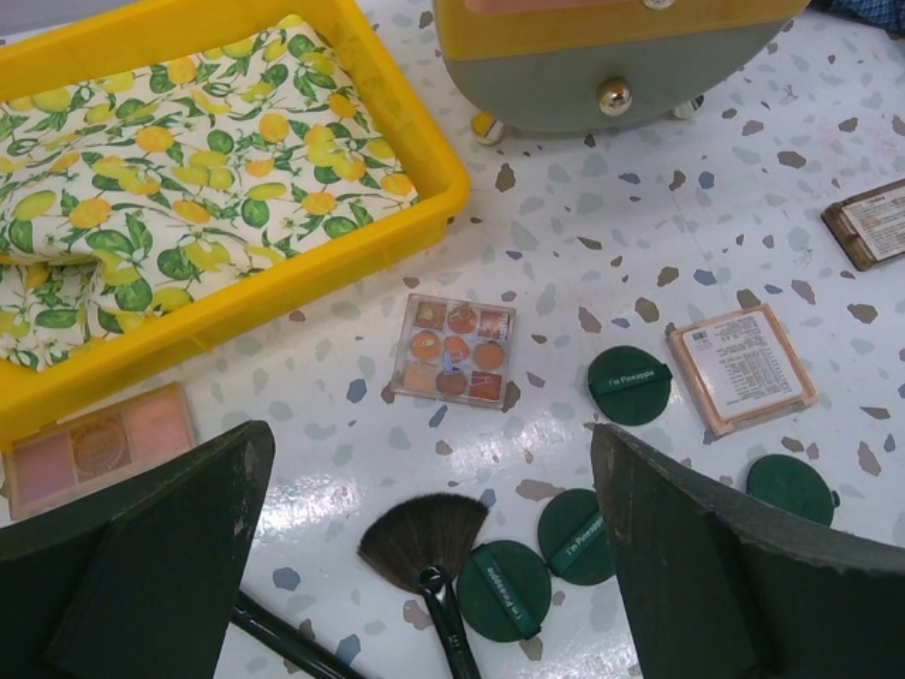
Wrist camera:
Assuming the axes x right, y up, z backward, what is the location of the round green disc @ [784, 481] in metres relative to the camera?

(0.192, -0.082, -0.324)

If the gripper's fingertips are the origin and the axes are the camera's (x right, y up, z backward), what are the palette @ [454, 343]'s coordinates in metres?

(0.004, 0.025, -0.203)

